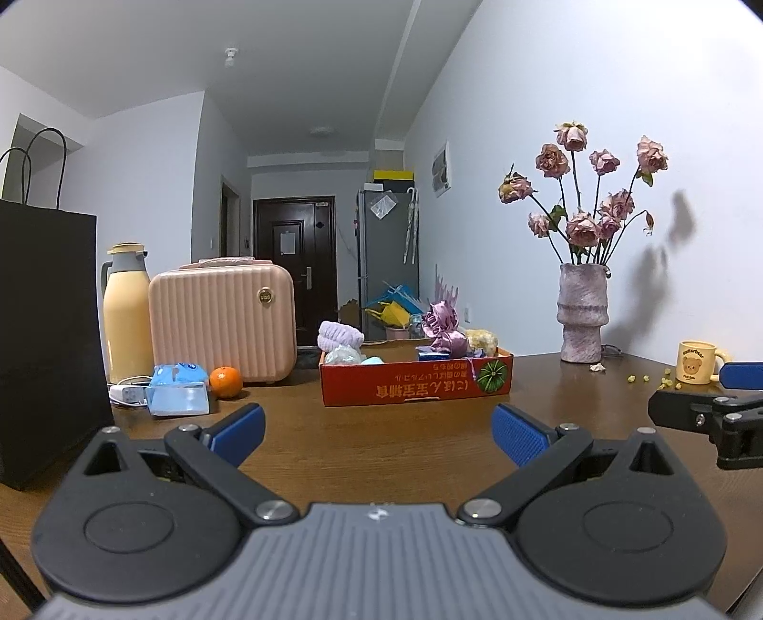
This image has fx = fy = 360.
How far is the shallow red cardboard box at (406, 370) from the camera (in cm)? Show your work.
True size ≈ 32.4 cm
Edge pixels: (321, 377), (512, 363)
Apparent size = √((512 - 321)² + (377 - 363)²) = 192 px
Distance = focal length · true size / apparent size = 360 · 32.4 / 192 = 60.8 cm
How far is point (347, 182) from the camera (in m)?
4.797
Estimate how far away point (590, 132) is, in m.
0.881
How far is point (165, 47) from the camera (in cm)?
165.6
